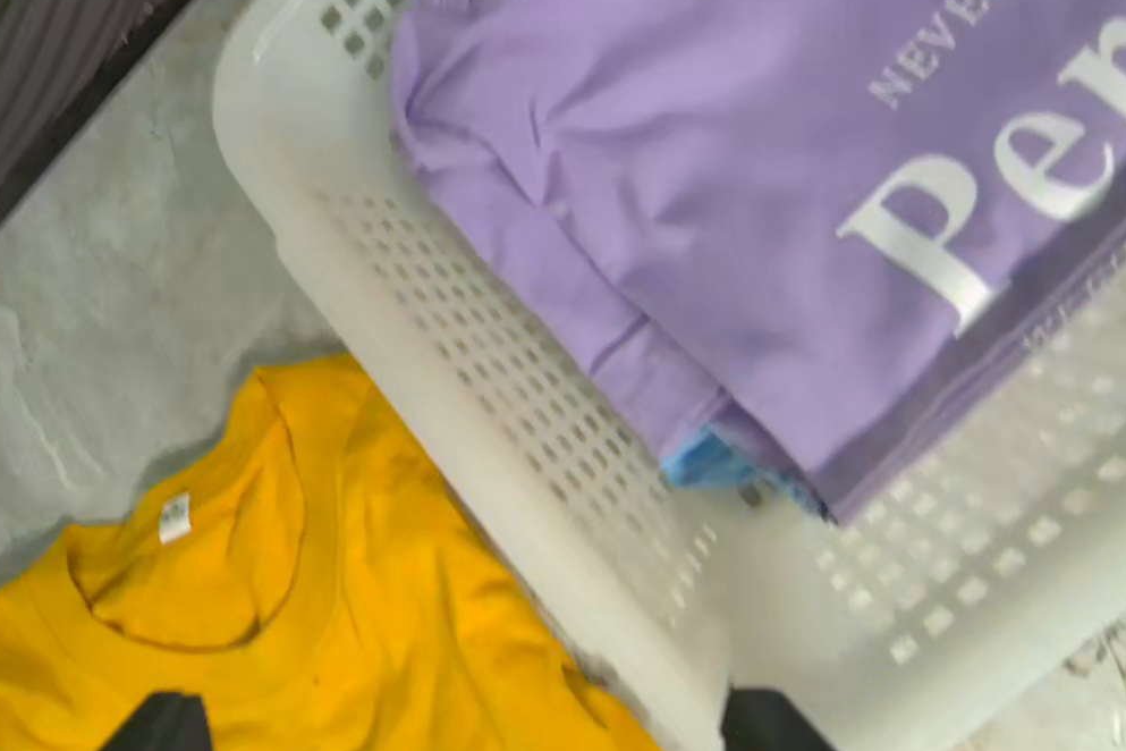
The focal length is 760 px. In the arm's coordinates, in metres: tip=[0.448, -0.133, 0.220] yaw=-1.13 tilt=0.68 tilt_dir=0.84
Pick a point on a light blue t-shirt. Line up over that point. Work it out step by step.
Light blue t-shirt: at (712, 456)
Where the gripper would land: (591, 561)
Gap right in the image ≈ 0.031 m
Gap up in the image ≈ 0.021 m
Image right, in the arm's axes = (cos(yaw), sin(yaw)) = (cos(-1.13), sin(-1.13)) = (0.427, -0.904)
Image up, in the arm's axes = (-sin(yaw), cos(yaw)) = (0.904, 0.427)
Move = gap right · image right + gap up · image up = 0.031 · (0.427, -0.904) + 0.021 · (0.904, 0.427) = (0.032, -0.019) m
New position = tip + move = (0.448, -0.133) + (0.032, -0.019) = (0.480, -0.152) m
Distance to move = √(0.032² + (-0.019)²) = 0.037 m
Lined up to begin with (within 0.02 m)? 0.037 ≥ 0.02, so no
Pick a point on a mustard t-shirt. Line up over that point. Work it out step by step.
Mustard t-shirt: at (363, 699)
Where the gripper would land: (591, 561)
Gap right in the image ≈ -0.107 m
Gap up in the image ≈ -0.070 m
Image right, in the arm's axes = (cos(yaw), sin(yaw)) = (cos(-1.13), sin(-1.13)) = (0.427, -0.904)
Image up, in the arm's axes = (-sin(yaw), cos(yaw)) = (0.904, 0.427)
Move = gap right · image right + gap up · image up = -0.107 · (0.427, -0.904) + (-0.070) · (0.904, 0.427) = (-0.109, 0.067) m
New position = tip + move = (0.448, -0.133) + (-0.109, 0.067) = (0.339, -0.066) m
Distance to move = √((-0.109)² + 0.067²) = 0.128 m
Lined up to begin with (within 0.02 m)? 0.128 ≥ 0.02, so no
